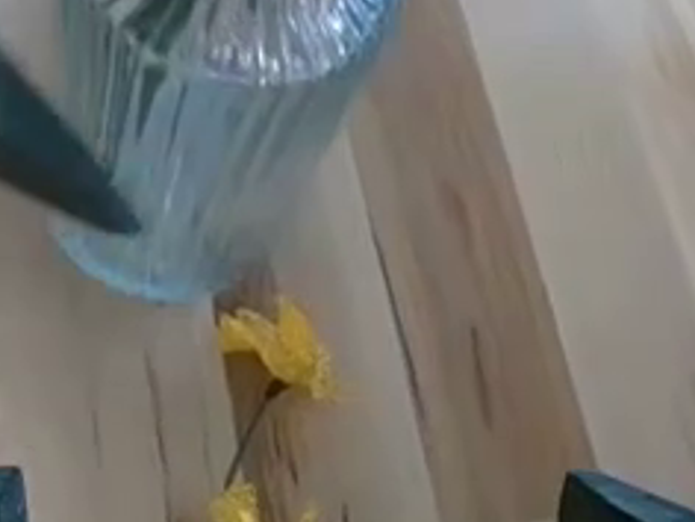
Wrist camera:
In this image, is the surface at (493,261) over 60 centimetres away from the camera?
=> no
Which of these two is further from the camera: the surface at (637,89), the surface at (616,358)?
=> the surface at (637,89)
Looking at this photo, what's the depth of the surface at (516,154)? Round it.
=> ~27 centimetres
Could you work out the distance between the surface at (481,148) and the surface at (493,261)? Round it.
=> ~3 centimetres
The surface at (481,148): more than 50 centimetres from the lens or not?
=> no
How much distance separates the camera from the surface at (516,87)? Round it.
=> ~29 centimetres
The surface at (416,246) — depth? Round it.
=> ~25 centimetres
